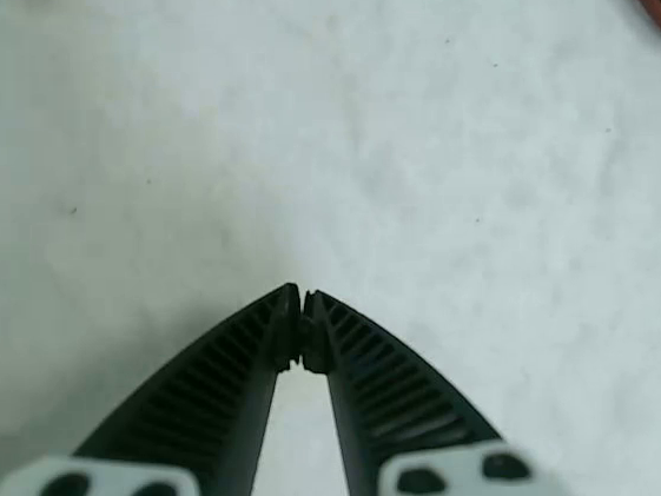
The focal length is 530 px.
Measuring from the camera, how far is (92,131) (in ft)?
0.464

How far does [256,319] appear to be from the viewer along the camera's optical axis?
0.390 feet

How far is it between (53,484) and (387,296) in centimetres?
9.7

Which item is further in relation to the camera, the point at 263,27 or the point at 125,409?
the point at 263,27

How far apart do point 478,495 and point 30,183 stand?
0.127m

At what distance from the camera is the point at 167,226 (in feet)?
0.468

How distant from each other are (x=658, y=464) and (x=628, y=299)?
0.169ft

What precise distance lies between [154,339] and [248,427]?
0.052m

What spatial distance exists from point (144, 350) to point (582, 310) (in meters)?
0.128

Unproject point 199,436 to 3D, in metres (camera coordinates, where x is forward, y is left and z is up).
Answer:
(0.089, 0.021, -0.031)

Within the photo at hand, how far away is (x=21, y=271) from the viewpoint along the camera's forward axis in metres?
0.136

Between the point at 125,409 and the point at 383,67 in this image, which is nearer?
the point at 125,409

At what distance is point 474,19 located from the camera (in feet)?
0.542

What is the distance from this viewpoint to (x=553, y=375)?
0.523ft

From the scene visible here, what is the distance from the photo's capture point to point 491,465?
7.8cm

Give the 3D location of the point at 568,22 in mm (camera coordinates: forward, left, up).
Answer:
(171, -77, 73)

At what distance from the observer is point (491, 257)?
159mm

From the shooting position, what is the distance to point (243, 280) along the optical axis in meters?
0.145

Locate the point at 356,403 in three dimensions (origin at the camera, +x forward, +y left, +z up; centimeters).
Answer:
(9.5, -0.5, -2.8)

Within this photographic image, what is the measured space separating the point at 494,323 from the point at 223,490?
0.099 metres

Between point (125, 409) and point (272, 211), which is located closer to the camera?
point (125, 409)
